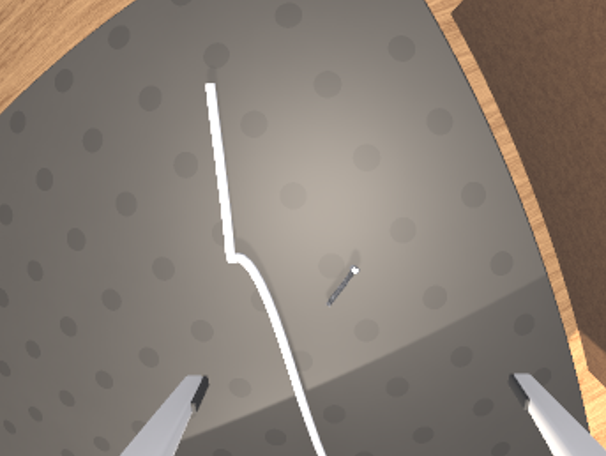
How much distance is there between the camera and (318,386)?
0.31m

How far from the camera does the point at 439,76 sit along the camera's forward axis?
0.871 feet

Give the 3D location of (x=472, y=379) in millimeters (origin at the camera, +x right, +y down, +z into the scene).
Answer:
(130, 114, 304)

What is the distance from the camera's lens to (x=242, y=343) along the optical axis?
0.31 metres

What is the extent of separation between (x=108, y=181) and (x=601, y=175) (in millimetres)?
776

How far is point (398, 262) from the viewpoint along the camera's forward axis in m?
0.29

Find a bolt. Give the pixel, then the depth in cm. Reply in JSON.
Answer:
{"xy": [345, 281], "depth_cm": 29.2}

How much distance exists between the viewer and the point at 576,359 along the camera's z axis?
1133mm

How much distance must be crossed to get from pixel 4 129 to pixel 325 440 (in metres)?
0.36

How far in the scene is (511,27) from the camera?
2.395 feet

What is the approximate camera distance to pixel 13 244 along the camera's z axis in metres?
0.31

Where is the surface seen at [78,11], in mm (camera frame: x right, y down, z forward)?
(-641, -626, 1045)

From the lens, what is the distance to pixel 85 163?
29.4 cm

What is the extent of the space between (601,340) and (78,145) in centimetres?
121.2
